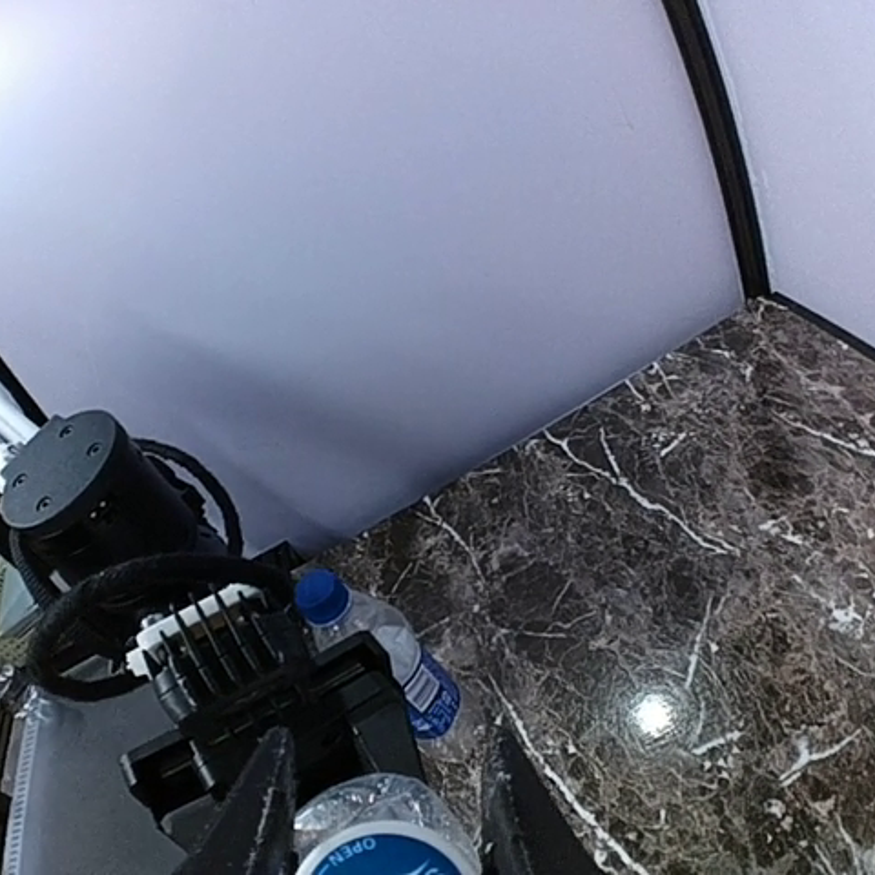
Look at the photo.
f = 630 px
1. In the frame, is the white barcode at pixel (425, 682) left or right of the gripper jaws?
right
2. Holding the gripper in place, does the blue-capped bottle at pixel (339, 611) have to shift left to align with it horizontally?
no
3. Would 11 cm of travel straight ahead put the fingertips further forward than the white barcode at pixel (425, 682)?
no
